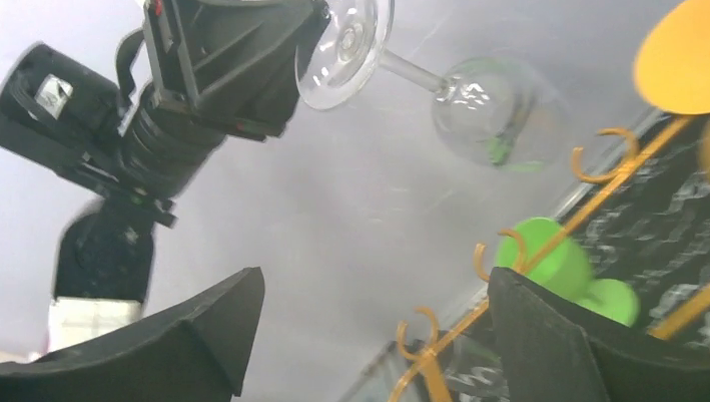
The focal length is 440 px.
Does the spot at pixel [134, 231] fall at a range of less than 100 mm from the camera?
no
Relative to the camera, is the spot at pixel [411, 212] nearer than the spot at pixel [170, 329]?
no
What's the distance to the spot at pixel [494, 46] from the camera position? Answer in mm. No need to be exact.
The camera is 567 mm from the spot at pixel [494, 46].
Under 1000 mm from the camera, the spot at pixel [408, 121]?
yes
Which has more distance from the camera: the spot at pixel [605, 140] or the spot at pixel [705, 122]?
The spot at pixel [605, 140] is more distant.
